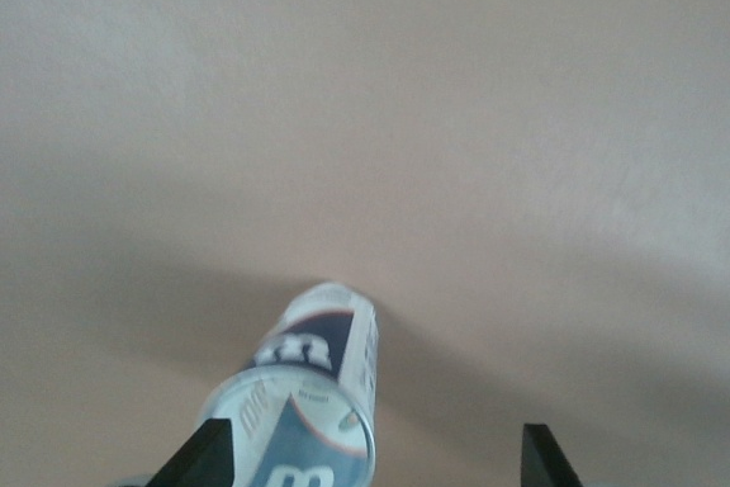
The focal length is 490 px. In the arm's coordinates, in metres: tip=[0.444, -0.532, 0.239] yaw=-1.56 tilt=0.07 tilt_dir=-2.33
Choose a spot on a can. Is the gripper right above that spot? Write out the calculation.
Can: pixel (325, 386)
Going straight down, the gripper lands at: (383, 301)
Error right in the picture: about -0.026 m
Error up in the picture: about -0.001 m
Picture right, in the arm's axes = (cos(yaw), sin(yaw)) = (cos(-1.56), sin(-1.56)) = (0.011, -1.000)
Picture up, in the arm's axes = (-sin(yaw), cos(yaw)) = (1.000, 0.011)
Move = error right * picture right + error up * picture up = -0.026 * (0.011, -1.000) + (-0.001) * (1.000, 0.011) = (-0.001, 0.026) m
Target = tip + move = (0.444, -0.532) + (-0.001, 0.026) = (0.443, -0.506) m
Distance to move = sqrt((-0.001)^2 + 0.026^2) = 0.026 m
Lined up (within 0.02 m)? 0.026 >= 0.02, so no
